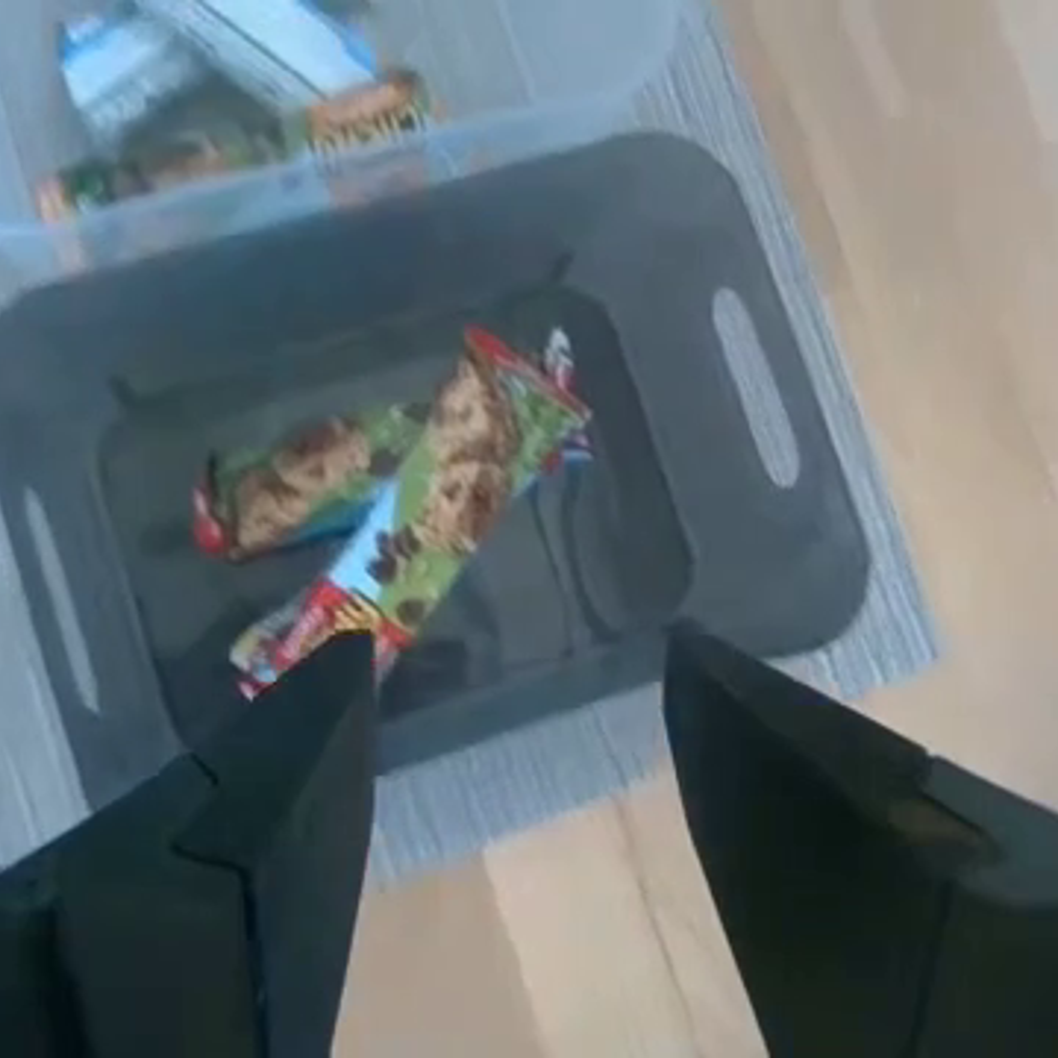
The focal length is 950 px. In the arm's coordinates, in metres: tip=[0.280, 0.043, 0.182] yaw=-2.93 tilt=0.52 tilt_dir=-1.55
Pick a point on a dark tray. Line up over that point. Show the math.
Dark tray: at (166, 357)
Spot straight below the gripper: (385, 674)
Offset right in the image ≈ -0.067 m
Offset up in the image ≈ 0.093 m
Image right, in the arm's axes = (cos(yaw), sin(yaw)) = (cos(-2.93), sin(-2.93)) = (-0.978, -0.210)
Image up, in the arm's axes = (-sin(yaw), cos(yaw)) = (0.210, -0.978)
Move = offset right × image right + offset up × image up = -0.067 × (-0.978, -0.210) + 0.093 × (0.210, -0.978) = (0.085, -0.077) m
Target = tip + move = (0.280, 0.043) + (0.085, -0.077) = (0.365, -0.034) m
Distance to move = √(0.085² + (-0.077)²) = 0.115 m
Lined up to begin with (within 0.02 m)? 0.115 ≥ 0.02, so no
